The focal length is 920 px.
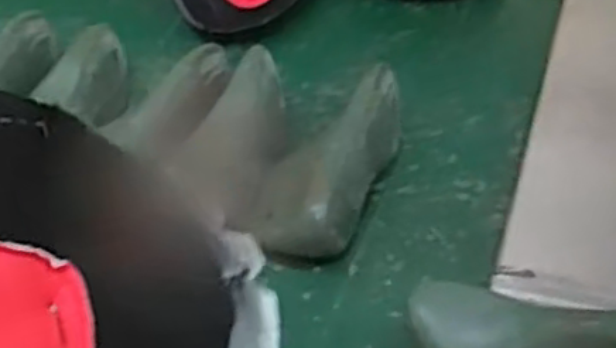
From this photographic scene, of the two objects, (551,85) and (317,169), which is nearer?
(317,169)

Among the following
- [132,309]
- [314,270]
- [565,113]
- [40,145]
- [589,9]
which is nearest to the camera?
[40,145]

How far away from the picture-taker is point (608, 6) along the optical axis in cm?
101.9

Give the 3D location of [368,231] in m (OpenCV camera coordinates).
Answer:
(0.052, 0.050, 0.795)

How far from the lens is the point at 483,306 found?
0.636 m

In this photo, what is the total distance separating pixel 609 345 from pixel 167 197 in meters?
0.335

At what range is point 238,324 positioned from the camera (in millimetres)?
360

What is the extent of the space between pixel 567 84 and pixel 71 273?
0.713m

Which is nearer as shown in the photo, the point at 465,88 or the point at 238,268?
the point at 238,268

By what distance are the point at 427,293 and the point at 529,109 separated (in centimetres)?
32.2

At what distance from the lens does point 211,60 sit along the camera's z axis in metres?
0.897

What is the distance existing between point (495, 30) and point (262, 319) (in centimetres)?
73.2

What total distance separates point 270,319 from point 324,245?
0.389 meters

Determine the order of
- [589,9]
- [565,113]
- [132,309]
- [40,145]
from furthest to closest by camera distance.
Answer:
[589,9]
[565,113]
[132,309]
[40,145]

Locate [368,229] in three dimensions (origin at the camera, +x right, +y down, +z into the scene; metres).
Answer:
(0.052, 0.048, 0.796)

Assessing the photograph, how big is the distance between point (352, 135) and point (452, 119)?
15.6 cm

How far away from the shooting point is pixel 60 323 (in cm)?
32.8

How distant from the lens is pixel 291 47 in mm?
1027

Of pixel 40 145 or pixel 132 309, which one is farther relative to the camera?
pixel 132 309

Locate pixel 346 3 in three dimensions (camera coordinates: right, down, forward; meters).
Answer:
(0.045, -0.200, 1.086)

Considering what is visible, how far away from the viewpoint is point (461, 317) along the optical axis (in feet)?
2.089

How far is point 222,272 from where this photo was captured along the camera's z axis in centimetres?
35.4

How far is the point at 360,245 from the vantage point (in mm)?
782
